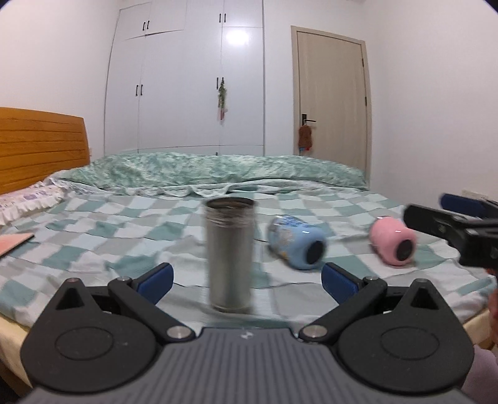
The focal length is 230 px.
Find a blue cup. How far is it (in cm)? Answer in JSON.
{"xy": [297, 242], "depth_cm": 38.3}
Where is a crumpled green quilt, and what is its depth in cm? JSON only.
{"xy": [218, 171], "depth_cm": 113.8}
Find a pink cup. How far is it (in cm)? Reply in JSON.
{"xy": [393, 241], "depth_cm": 37.3}
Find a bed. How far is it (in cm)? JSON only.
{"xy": [124, 236], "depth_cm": 53.7}
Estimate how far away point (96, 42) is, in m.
1.49
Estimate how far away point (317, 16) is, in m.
1.86
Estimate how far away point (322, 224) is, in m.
0.62
